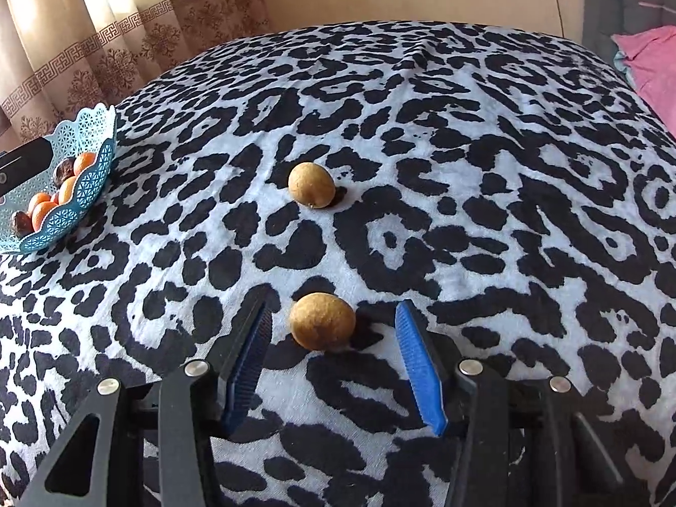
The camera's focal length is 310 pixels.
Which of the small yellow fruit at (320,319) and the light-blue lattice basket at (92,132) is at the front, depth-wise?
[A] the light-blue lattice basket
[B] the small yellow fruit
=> B
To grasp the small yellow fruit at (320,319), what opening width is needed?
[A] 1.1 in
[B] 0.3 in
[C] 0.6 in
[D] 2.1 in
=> A
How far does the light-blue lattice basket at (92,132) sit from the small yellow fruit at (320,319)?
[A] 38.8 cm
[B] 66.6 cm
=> A
